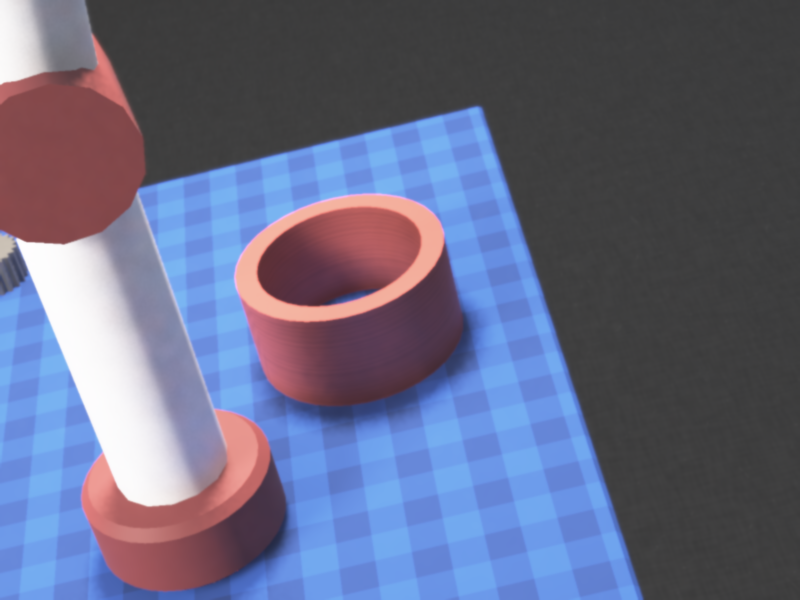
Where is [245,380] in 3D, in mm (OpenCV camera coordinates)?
(-71, 37, 783)

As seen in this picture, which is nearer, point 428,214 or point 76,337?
point 76,337

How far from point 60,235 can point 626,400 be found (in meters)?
1.373

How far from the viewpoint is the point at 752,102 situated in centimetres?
234.1

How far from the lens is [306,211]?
31.42 inches

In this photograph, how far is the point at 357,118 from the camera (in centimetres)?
253.0

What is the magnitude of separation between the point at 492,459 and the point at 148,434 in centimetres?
14.6

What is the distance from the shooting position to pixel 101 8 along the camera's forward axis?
9.961ft

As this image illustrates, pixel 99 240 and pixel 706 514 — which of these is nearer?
pixel 99 240

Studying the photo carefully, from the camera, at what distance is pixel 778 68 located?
2.399 m

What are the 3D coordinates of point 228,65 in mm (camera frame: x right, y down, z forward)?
(-277, -379, 2755)

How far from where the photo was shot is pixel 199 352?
0.808 meters

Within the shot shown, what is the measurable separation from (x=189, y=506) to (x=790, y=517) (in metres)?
1.149

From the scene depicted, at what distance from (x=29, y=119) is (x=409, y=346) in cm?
23.8

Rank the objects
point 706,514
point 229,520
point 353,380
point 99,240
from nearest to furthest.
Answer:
point 99,240, point 229,520, point 353,380, point 706,514

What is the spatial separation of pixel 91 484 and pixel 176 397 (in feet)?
0.227

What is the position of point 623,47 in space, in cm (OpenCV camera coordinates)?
(33.3, -37.6, 253.7)

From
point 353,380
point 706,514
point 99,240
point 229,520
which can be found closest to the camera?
point 99,240

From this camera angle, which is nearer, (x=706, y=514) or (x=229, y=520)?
(x=229, y=520)

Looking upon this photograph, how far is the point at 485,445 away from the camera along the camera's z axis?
71.3 cm

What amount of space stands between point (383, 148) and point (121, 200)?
0.356 m

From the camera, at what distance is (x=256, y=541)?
0.679 m

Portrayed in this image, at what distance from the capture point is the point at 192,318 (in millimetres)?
832
